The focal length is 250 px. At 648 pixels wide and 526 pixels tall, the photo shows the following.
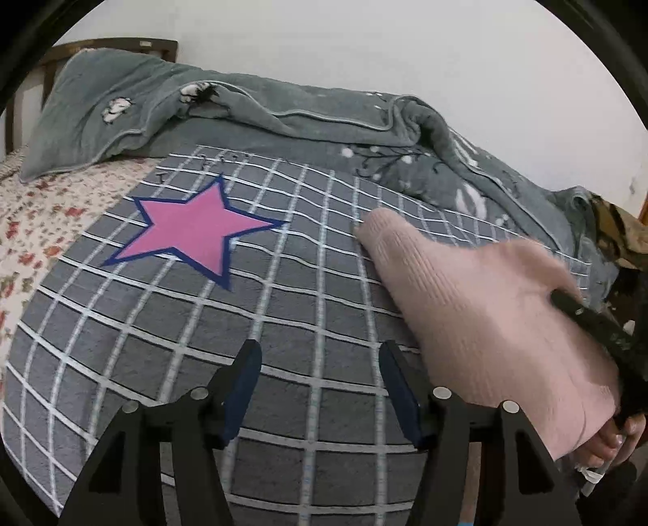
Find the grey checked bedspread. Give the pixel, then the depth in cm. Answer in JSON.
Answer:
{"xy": [202, 356], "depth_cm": 13.1}

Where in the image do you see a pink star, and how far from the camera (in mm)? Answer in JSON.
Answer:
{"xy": [194, 234], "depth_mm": 209}

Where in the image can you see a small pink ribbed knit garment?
(478,307)

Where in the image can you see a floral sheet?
(36,218)

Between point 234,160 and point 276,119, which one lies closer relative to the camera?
point 234,160

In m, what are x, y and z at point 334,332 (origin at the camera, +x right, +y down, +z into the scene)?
(0.010, 0.036, 0.175)

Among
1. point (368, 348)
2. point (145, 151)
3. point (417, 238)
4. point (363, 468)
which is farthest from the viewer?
point (145, 151)

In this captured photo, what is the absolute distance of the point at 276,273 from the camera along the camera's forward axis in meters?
0.20

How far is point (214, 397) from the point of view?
7.2 cm

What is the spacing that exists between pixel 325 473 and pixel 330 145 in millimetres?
439

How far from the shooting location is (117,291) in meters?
0.14

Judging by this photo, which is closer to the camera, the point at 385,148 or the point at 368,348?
the point at 368,348

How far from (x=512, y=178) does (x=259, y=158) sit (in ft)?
2.10

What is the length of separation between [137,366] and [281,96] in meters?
0.48

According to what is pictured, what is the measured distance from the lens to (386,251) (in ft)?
0.78

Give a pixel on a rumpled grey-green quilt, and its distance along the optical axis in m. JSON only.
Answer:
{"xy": [283, 117], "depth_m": 0.352}

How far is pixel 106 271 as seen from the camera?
0.15 m

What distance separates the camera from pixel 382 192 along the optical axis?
394mm

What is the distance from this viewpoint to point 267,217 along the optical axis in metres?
0.26

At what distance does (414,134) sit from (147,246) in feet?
1.54

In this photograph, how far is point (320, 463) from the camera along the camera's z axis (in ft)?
0.35

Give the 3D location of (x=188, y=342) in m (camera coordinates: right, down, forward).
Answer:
(-0.080, 0.037, 0.134)
